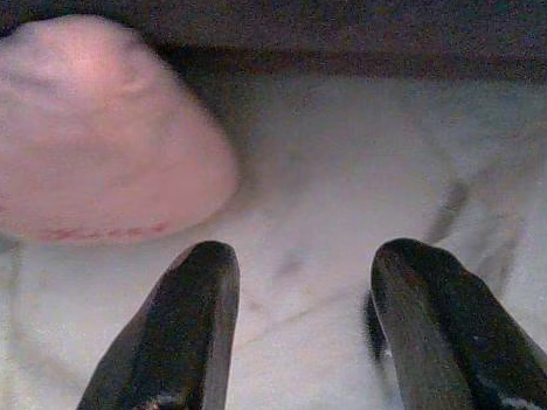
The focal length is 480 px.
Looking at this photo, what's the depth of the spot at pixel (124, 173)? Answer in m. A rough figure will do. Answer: Around 0.41 meters.
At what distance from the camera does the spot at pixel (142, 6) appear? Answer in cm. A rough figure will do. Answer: Approximately 31 centimeters.
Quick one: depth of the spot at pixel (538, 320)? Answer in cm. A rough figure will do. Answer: About 60 centimeters from the camera.
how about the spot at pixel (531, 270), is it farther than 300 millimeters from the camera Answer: Yes
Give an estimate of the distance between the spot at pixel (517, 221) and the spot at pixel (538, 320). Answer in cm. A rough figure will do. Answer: 13 centimeters
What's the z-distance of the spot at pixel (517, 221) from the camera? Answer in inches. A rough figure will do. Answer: Roughly 25 inches.
